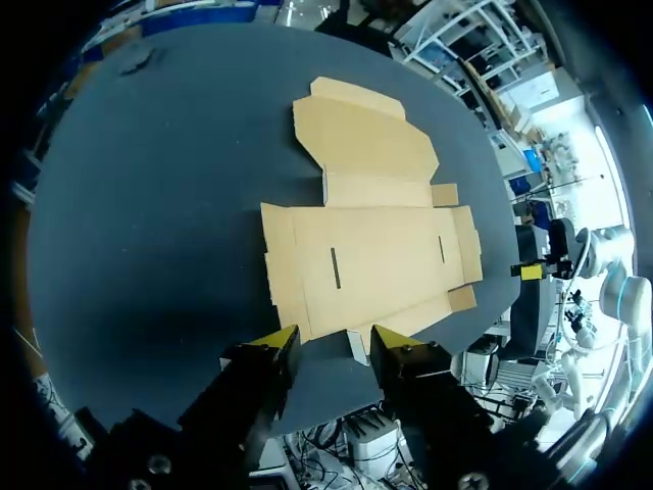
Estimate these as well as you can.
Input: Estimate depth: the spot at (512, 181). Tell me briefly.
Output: Close to 103.5 inches.
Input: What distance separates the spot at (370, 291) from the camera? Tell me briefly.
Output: Its depth is about 10.0 inches.
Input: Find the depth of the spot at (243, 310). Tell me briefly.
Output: Approximately 7.4 inches.
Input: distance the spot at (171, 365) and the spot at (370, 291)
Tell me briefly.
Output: The distance is about 9.5 inches.
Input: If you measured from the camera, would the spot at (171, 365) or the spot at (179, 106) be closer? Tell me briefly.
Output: The spot at (171, 365) is nearer the lens.
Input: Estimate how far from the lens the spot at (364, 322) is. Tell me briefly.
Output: Close to 9.6 inches.
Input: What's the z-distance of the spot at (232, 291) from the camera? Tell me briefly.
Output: That's 7.3 inches.
